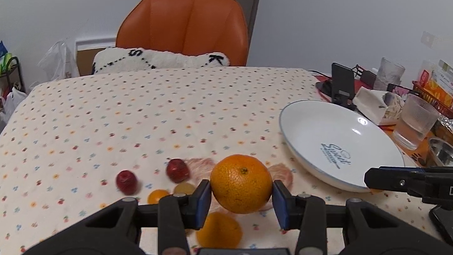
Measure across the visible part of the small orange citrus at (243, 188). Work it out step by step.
True size ≈ 3.9 cm
Edge pixels: (232, 155), (251, 212)
Size in pixels = √((251 - 232)² + (212 - 155)²) = 60 px
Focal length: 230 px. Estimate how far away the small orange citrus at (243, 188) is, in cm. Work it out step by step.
Distance from the camera = focal length · true size / size in pixels = 230 · 3.9 / 60 = 14.9 cm
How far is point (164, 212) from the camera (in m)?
0.085
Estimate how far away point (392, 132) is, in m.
0.449
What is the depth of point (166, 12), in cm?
72.7
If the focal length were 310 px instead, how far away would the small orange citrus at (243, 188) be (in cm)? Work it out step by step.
Distance from the camera = focal length · true size / size in pixels = 310 · 3.9 / 60 = 20.1 cm
